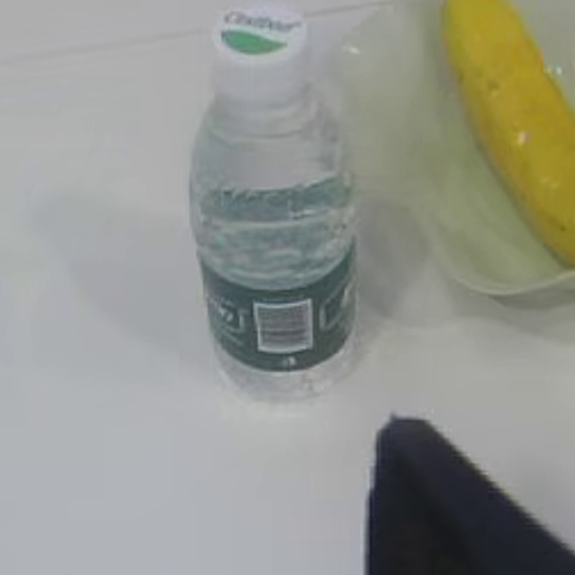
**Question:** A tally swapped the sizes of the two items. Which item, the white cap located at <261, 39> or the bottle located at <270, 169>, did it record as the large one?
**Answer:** The white cap

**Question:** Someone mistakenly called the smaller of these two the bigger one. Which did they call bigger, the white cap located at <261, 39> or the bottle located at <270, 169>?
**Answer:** The white cap

